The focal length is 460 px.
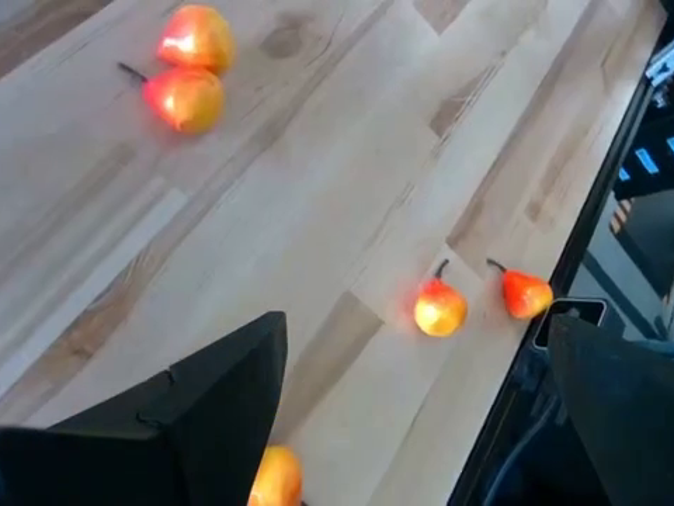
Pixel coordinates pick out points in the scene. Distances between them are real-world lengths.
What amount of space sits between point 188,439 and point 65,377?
0.551ft

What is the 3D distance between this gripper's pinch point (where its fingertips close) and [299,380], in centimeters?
15.1

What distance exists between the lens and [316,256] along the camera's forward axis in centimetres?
25.9

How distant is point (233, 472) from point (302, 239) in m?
0.184

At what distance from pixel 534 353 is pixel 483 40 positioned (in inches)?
9.46

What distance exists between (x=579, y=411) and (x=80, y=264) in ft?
0.665

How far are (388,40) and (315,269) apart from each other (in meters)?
0.164

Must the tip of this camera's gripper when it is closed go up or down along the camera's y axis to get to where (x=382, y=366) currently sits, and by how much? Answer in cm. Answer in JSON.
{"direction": "down", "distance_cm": 4.8}

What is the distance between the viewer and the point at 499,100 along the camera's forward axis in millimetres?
344

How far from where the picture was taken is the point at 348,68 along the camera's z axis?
0.284 metres

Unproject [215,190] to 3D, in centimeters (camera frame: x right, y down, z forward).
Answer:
(-6.1, -3.2, 23.8)

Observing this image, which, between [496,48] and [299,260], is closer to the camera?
[299,260]

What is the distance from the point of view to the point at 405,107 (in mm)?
301

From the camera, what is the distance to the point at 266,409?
0.301 ft

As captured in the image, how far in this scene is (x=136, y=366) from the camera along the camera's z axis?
0.213 m

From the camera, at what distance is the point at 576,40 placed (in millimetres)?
402

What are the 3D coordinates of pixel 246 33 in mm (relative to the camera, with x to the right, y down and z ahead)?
(-50, -122, 256)

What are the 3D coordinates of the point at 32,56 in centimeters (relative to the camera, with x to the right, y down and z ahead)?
(-13.3, -8.6, 21.0)

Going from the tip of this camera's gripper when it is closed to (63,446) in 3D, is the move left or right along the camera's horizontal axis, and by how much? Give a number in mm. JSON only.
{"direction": "left", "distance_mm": 44}

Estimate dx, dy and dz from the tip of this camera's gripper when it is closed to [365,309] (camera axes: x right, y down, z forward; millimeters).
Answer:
(-2, 14, 161)

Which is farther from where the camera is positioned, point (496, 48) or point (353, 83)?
point (496, 48)

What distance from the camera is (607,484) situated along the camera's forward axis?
7.8 cm

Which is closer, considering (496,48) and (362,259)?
(362,259)

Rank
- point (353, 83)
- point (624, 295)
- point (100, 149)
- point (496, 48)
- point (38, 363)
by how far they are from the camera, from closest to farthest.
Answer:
point (38, 363), point (100, 149), point (353, 83), point (496, 48), point (624, 295)

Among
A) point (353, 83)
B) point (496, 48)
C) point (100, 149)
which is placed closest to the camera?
point (100, 149)

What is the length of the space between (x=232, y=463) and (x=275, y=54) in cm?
23.8

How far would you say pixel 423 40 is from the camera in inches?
12.40
